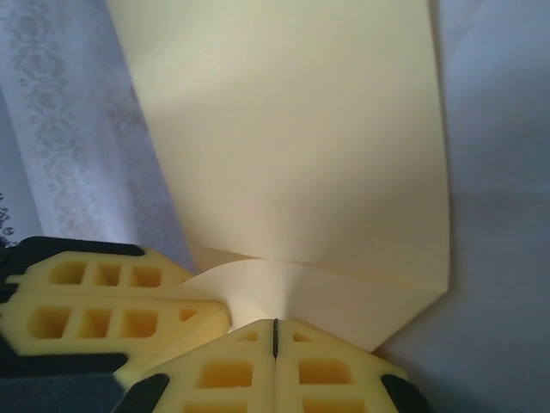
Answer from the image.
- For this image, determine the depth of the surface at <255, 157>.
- The range from the camera to the surface at <255, 157> is 88 mm.
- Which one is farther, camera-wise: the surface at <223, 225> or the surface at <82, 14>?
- Seen from the camera, of the surface at <223, 225> and the surface at <82, 14> the further one is the surface at <82, 14>.
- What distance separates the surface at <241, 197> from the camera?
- Along the camera's viewing axis, the surface at <241, 197> is 97 mm out.
